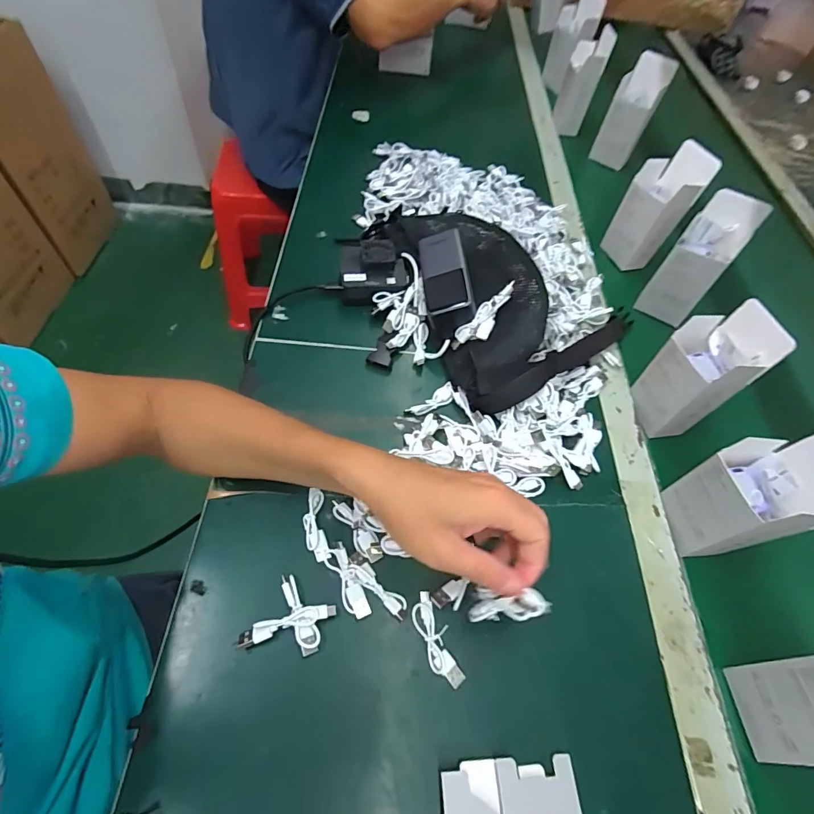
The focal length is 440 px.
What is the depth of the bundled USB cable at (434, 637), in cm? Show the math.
Opposite edges: (420, 592), (457, 688)
Physical size ≈ 8.5 cm
Size in the image = √((457 - 420)² + (688 - 592)²) = 103 px
Distance from the camera = focal length × physical size / size in the image = 440 × 8.5 / 103 = 36.3 cm
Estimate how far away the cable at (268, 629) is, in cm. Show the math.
Opposite edges: (238, 647), (335, 607)
Physical size ≈ 8.3 cm
Size in the image = √((335 - 238)² + (647 - 607)²) = 105 px
Distance from the camera = focal length × physical size / size in the image = 440 × 8.3 / 105 = 34.8 cm
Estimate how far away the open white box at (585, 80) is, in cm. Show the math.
Opposite edges: (609, 24), (561, 136)
Physical size ≈ 22.6 cm
Size in the image = √((609 - 561)² + (136 - 24)²) = 122 px
Distance from the camera = focal length × physical size / size in the image = 440 × 22.6 / 122 = 81.5 cm
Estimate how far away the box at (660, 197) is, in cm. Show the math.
Opposite edges: (701, 145), (611, 260)
Physical size ≈ 20.4 cm
Size in the image = √((701 - 611)² + (260 - 145)²) = 146 px
Distance from the camera = focal length × physical size / size in the image = 440 × 20.4 / 146 = 61.5 cm
